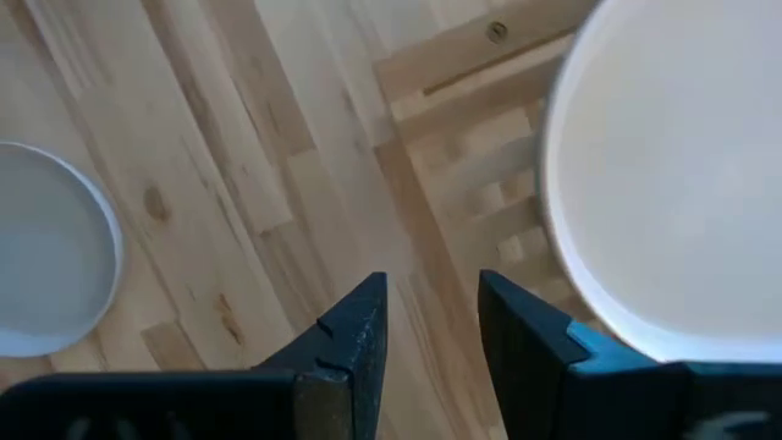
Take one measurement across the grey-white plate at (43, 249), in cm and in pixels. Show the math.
True span ≈ 16.9 cm
Opposite edges: (62, 159), (62, 348)
Span in pixels = 348 - 159 = 189 px
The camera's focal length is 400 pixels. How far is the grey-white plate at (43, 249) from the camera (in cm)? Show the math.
Depth = focal length × true span / span in pixels = 400 × 16.9 / 189 = 35.8 cm
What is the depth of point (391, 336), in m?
0.37
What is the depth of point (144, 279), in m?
0.36
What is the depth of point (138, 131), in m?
0.34
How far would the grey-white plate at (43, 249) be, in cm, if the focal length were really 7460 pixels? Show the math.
Depth = focal length × true span / span in pixels = 7460 × 16.9 / 189 = 667.1 cm
